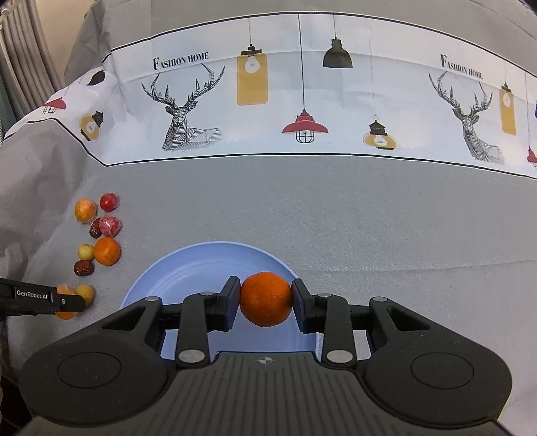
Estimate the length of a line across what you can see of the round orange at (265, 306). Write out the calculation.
True size ≈ 3.2 cm
Edge pixels: (265, 271), (265, 326)
Size in pixels = 326 - 271 = 55 px
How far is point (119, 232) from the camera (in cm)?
32.3
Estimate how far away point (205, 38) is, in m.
0.397
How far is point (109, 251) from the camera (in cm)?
27.3
